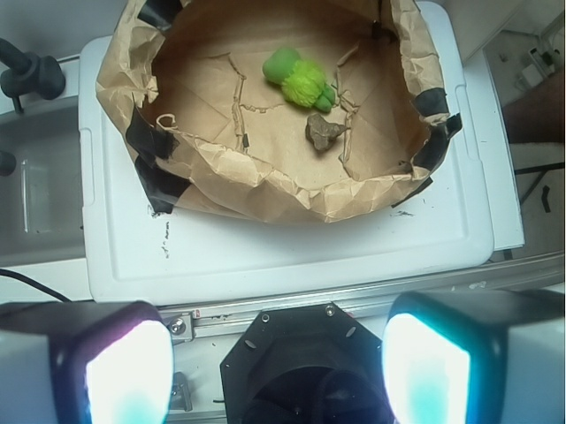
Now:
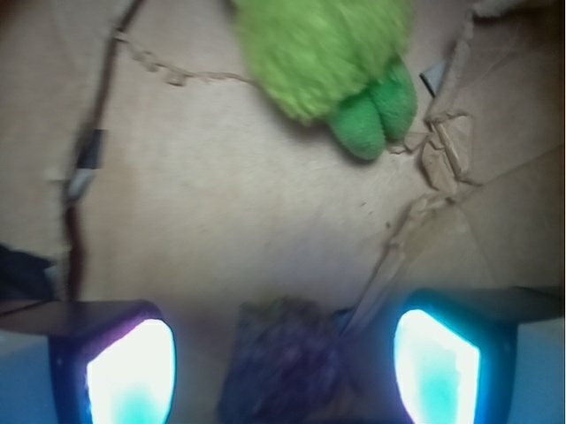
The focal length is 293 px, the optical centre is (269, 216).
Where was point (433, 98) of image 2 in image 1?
[337, 89]
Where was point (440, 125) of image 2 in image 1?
[342, 95]
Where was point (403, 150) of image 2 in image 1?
[336, 105]
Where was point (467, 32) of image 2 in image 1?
[338, 69]
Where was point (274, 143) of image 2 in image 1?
[300, 118]
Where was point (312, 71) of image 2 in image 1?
[310, 92]
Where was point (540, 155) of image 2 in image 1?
[372, 91]
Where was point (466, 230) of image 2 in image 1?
[362, 119]
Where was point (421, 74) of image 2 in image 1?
[331, 84]
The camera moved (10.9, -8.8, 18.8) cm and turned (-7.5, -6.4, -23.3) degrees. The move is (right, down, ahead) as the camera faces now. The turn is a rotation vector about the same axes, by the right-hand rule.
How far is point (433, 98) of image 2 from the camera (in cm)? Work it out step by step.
Match in image 1: (337, 89)
Lens distortion: too large to triangulate
Estimated depth ≈ 8.4 cm
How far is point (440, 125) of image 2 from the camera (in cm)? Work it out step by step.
Match in image 1: (342, 95)
Lens distortion: too large to triangulate
Estimated depth ≈ 8.3 cm
